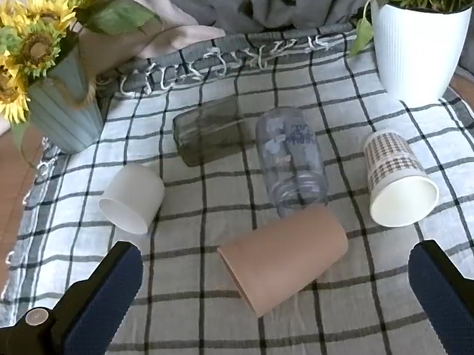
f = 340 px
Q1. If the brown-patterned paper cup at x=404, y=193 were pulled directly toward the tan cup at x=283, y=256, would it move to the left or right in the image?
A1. Left

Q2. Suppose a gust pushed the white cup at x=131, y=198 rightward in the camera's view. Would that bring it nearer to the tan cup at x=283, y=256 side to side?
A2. Yes

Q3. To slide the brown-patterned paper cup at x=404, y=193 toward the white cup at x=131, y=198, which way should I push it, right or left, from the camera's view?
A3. Left

